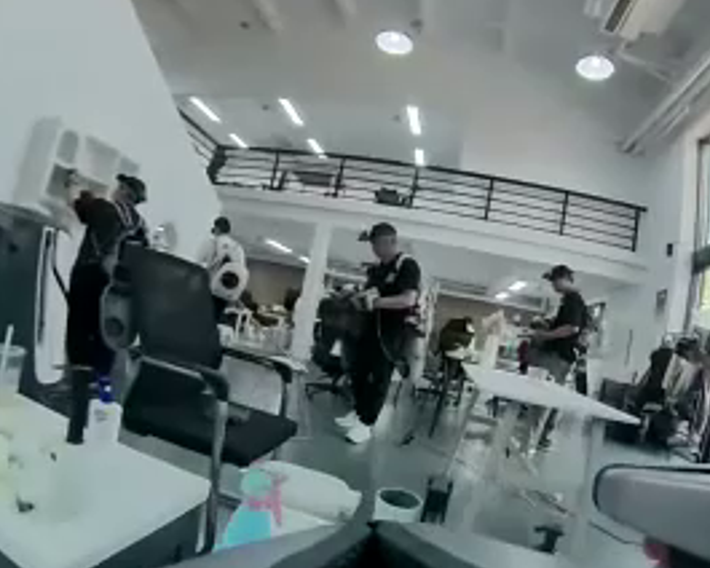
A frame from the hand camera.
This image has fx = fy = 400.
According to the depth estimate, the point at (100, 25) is 8.9 feet from the camera.
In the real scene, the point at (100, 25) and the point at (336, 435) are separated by 12.3 feet, point to point.
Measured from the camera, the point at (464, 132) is 20.3 feet away.
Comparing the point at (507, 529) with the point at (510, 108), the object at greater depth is the point at (510, 108).
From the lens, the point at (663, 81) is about 16.4 feet away.
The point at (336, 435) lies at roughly 9.4 feet from the camera.
